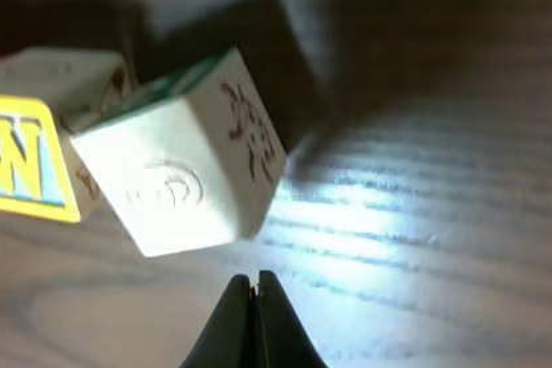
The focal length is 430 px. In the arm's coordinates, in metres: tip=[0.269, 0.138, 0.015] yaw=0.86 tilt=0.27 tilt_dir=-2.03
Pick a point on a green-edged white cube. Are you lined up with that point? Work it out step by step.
Green-edged white cube: at (183, 173)
Spot straight below the gripper: (272, 230)
Error right in the image ≈ -0.011 m
Error up in the image ≈ 0.034 m
Image right, in the arm's axes = (cos(yaw), sin(yaw)) = (cos(0.86), sin(0.86)) = (0.652, 0.758)
Image up, in the arm's axes = (-sin(yaw), cos(yaw)) = (-0.758, 0.652)
Move = error right · image right + error up · image up = -0.011 · (0.652, 0.758) + 0.034 · (-0.758, 0.652) = (-0.033, 0.014) m
Target = tip + move = (0.269, 0.138) + (-0.033, 0.014) = (0.236, 0.152) m
Length of the move = √((-0.033)² + 0.014²) = 0.036 m
Lined up (within 0.02 m)? 0.036 ≥ 0.02, so no
